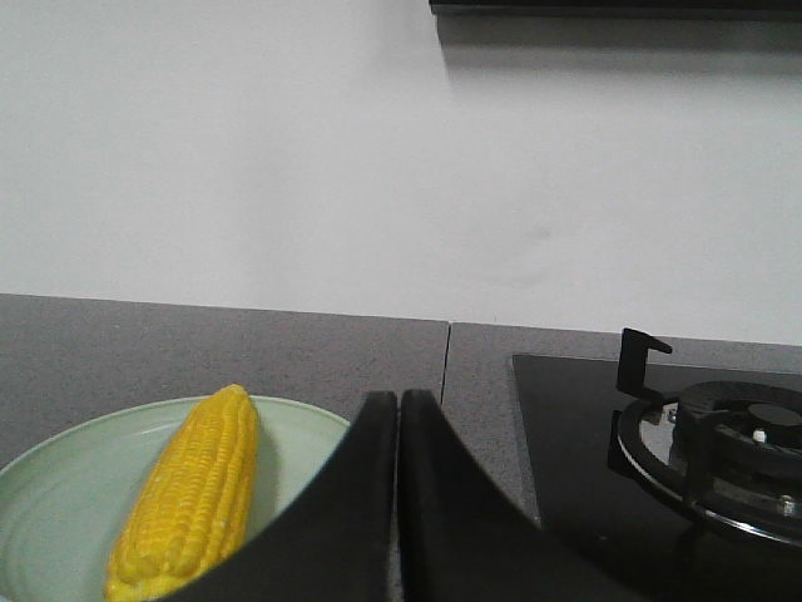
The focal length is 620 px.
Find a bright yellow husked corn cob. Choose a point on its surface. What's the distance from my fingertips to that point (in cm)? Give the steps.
Where the fingertips would meet: at (401, 434), depth ~ 12.0 cm
Bright yellow husked corn cob: at (188, 519), depth ~ 25.3 cm
Ahead = object depth - fingertip depth = 25.3 - 12.0 = 13.3 cm
Right of the fingertips ~ -8.6 cm
Down from the fingertips ~ 6.7 cm
Total distance = sqrt(ahead**2 + right**2 + down**2) = sqrt(13.3**2 + (-8.6)**2 + 6.7**2) = 17.2 cm
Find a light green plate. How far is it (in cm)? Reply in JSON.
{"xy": [70, 489], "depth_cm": 33.6}
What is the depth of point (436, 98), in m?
0.612
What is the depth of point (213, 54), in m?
0.626
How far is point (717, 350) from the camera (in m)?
0.618
